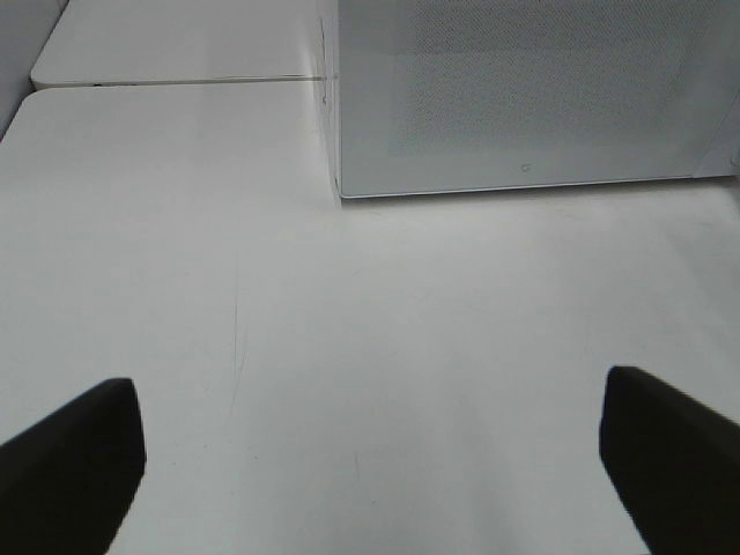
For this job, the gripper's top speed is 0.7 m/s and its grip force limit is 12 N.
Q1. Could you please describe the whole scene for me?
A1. A wide, whitish surface with faint marks fills most of the view, and a thin line or seam crosses it towards the back left. A grey object with a finely dotted panel stands at the upper right. Two dark shapes, probably the gripper's fingers, come in from the lower left and lower right.

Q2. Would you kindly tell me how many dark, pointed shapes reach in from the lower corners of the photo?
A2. There are two dark shapes, one at each lower corner.

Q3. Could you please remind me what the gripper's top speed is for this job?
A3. The gripper's top speed is 0.7 m/s.

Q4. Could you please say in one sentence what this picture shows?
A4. A pale, lightly scuffed flat surface with a grey, box-like object resting at the back of it, seen between two dark shapes at the lower corners.

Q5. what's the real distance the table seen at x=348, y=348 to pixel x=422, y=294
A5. 7.9 cm.

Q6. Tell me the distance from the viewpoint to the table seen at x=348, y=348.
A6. 43.1 cm.

